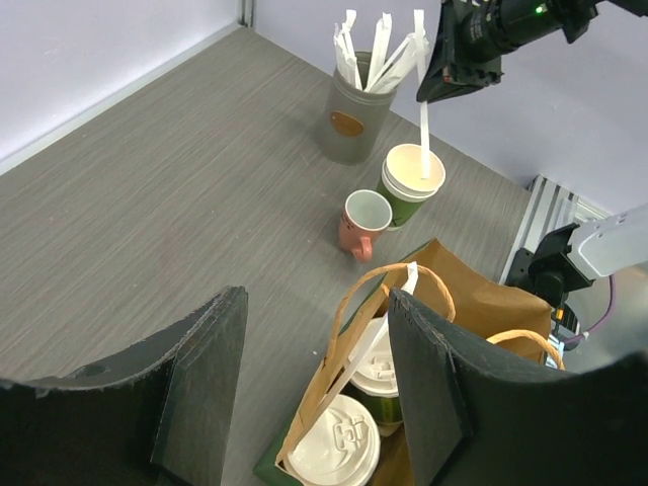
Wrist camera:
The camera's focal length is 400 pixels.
> Please tell me how long the pink-handled mug at x=366, y=220 is. Answer in a sentence.
Judging from the image, the pink-handled mug at x=366, y=220 is about 4 in long.
> open gripper how much for the pink-handled mug at x=366, y=220? Tell me briefly.
In reality, the pink-handled mug at x=366, y=220 is 2 in wide.
> What's nearer the camera in this picture, the white lid at x=338, y=455 or the pink-handled mug at x=366, y=220? Answer in a sentence.
Comparing the white lid at x=338, y=455 and the pink-handled mug at x=366, y=220, the smaller distance from the camera belongs to the white lid.
> How far does the bag at x=489, y=309 lie from the point of view of this shot? Answer in a sentence.
The bag at x=489, y=309 has a depth from the camera of 13 in.
